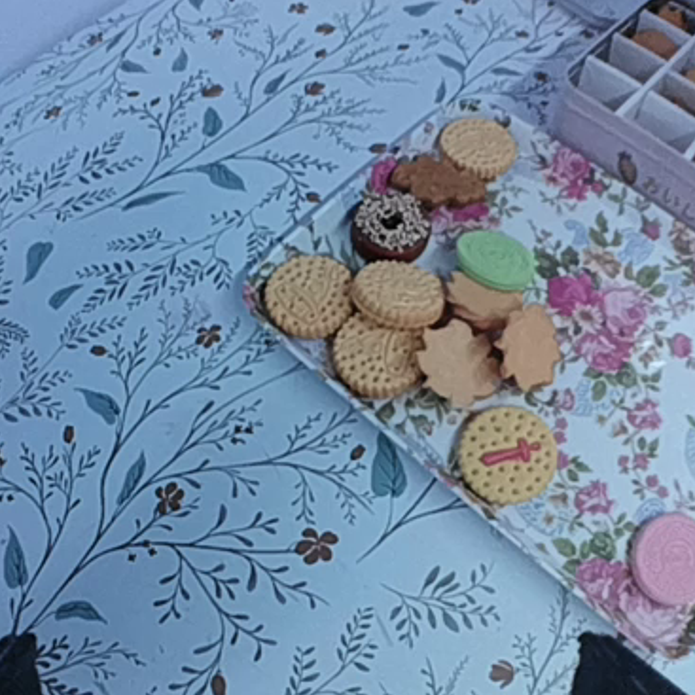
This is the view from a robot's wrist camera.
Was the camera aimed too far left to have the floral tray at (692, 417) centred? yes
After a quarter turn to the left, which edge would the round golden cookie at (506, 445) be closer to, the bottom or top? top
